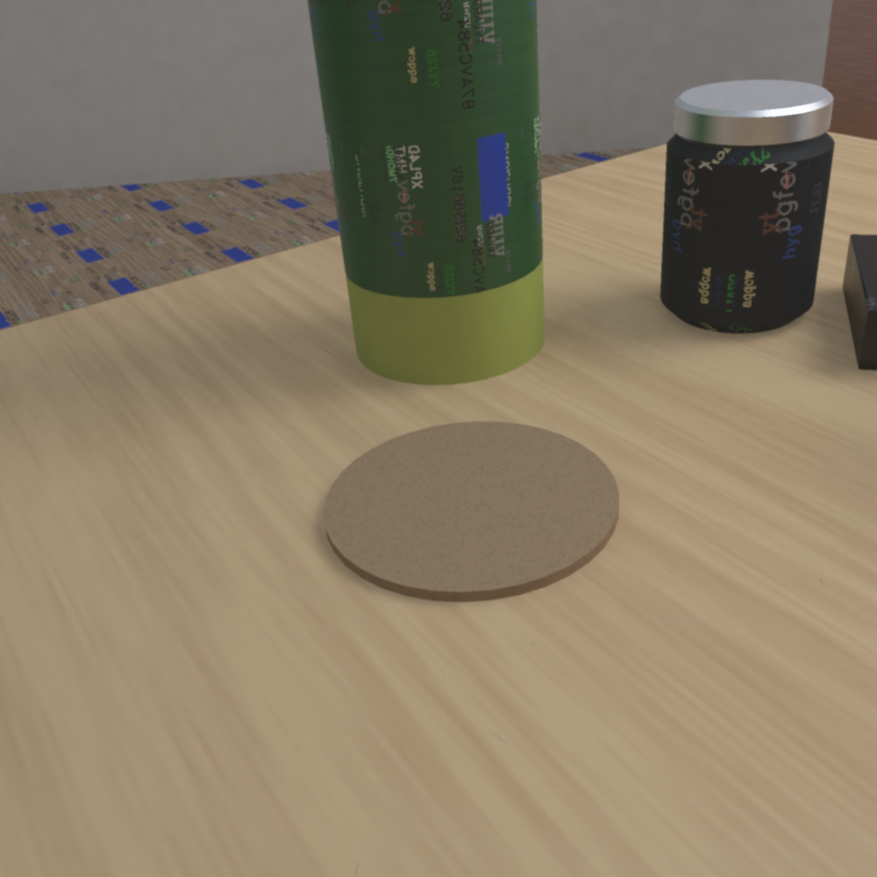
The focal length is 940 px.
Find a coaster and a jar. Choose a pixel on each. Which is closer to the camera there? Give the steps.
Coaster: pixel (472, 511), depth ≈ 31.4 cm
Jar: pixel (745, 203), depth ≈ 38.6 cm
Compare the depths: 31.4 < 38.6
Closer: coaster
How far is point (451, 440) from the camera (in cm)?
35.5
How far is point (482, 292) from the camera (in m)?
0.384
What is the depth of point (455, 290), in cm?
38.0
